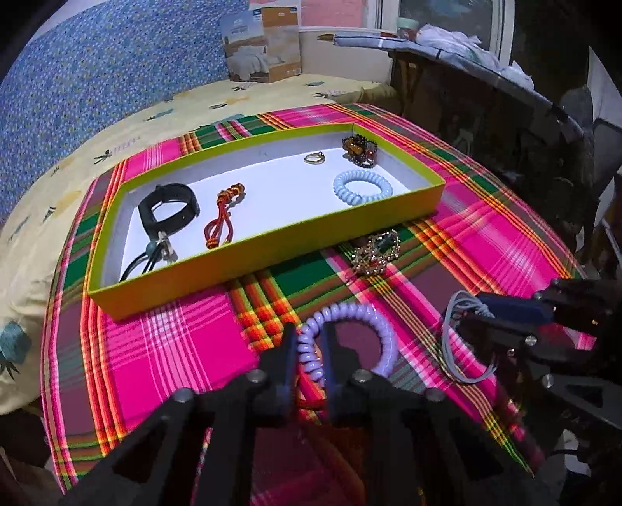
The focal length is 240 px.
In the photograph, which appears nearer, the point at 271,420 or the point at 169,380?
the point at 271,420

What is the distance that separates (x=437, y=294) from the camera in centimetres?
14.3

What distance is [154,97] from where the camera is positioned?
2.882ft

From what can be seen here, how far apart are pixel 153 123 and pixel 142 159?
0.713m

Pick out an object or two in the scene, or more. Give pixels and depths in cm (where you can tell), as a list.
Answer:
- lilac coil bracelet [383, 331]
- yellow-walled tray [272, 253]: 14.2 cm

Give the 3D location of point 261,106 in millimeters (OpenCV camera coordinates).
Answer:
(-158, -546, 667)

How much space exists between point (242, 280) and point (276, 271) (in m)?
0.023

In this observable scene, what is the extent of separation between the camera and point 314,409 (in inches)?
3.97

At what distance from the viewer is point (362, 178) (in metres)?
0.213

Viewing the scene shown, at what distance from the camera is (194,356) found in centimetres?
11.7

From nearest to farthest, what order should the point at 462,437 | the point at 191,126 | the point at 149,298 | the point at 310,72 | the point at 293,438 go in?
1. the point at 462,437
2. the point at 293,438
3. the point at 149,298
4. the point at 191,126
5. the point at 310,72

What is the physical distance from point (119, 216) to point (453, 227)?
308 millimetres

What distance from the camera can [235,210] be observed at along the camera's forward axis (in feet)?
0.618

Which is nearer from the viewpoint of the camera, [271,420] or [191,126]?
[271,420]

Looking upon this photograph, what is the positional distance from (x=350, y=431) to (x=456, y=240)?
16.5cm

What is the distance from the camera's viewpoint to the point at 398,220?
0.172 meters

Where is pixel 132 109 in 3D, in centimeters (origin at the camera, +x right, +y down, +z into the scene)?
(-95.0, -85.8, 81.5)

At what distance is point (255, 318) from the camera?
0.133 meters
